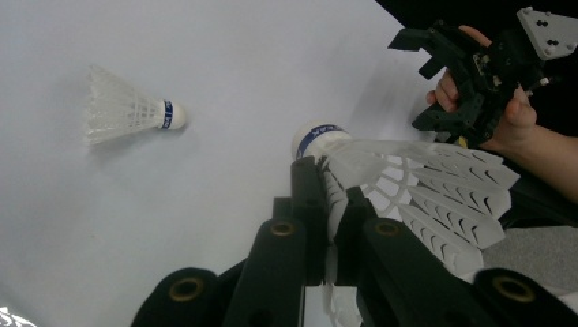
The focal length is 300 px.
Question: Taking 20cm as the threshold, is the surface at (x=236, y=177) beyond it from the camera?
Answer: yep

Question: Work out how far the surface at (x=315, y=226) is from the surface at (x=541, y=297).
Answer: ~4.9cm

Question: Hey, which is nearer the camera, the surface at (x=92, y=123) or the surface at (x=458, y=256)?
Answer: the surface at (x=458, y=256)

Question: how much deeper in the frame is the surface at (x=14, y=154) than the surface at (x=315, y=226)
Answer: ~14.2cm

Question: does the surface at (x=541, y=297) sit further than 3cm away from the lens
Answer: yep

